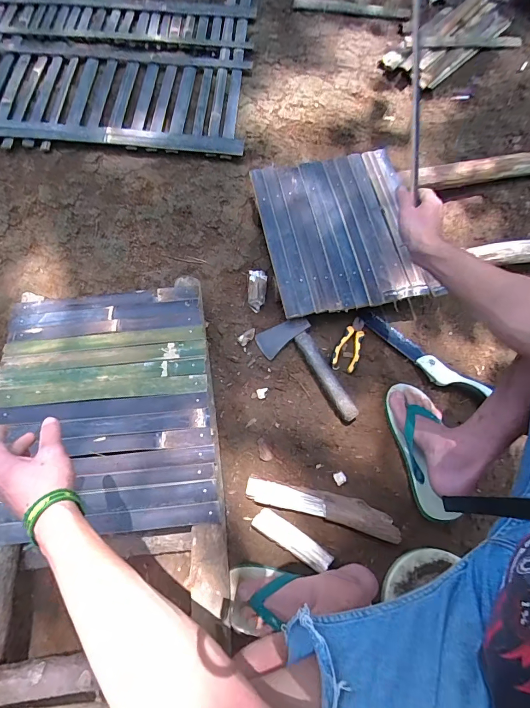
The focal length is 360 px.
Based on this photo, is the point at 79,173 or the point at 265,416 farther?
the point at 79,173

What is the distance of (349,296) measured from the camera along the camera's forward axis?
2.581 ft

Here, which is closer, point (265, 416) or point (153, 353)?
point (153, 353)

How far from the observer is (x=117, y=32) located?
1.134 m

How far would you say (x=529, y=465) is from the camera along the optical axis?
484 mm

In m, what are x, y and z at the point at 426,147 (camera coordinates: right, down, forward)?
(0.432, -0.557, 1.011)

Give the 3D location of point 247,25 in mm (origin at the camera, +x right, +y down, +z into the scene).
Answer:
(-62, -1057, 1166)

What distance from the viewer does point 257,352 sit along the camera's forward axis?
0.803 meters

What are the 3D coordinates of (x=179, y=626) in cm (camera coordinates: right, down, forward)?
(-6.7, 21.0, 26.7)

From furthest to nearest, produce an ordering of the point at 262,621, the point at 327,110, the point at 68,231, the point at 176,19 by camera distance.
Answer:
the point at 176,19
the point at 327,110
the point at 68,231
the point at 262,621

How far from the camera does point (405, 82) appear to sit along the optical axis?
3.551ft

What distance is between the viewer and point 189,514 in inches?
22.98

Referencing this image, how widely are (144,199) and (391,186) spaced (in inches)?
24.27

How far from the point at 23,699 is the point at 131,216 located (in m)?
0.941

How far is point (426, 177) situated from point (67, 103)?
1.010 metres

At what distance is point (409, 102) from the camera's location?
106.4 cm

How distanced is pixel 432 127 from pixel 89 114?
970 millimetres

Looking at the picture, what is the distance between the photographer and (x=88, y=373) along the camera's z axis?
2.205 feet

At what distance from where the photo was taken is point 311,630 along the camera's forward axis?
13.84 inches

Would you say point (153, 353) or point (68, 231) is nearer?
point (153, 353)

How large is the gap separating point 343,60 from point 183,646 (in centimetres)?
141.7

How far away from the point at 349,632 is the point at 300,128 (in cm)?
111.7

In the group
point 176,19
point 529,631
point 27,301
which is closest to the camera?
point 529,631
